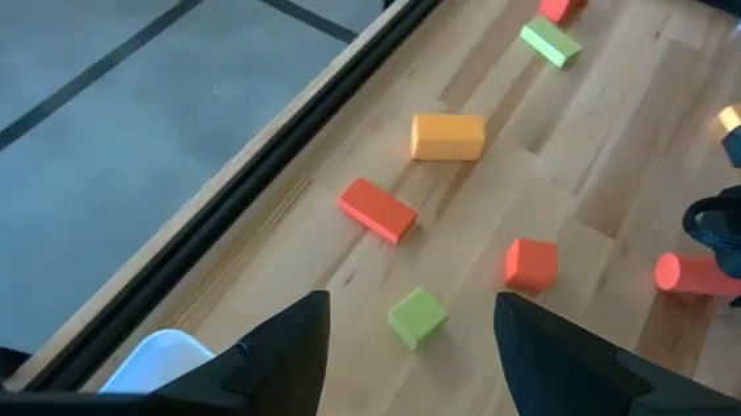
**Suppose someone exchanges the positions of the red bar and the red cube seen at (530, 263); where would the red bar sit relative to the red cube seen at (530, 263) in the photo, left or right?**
Right

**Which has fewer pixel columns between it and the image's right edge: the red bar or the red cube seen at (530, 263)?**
The red cube

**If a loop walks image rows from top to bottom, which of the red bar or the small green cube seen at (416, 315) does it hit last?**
The small green cube

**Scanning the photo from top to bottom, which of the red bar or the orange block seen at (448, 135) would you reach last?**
The red bar

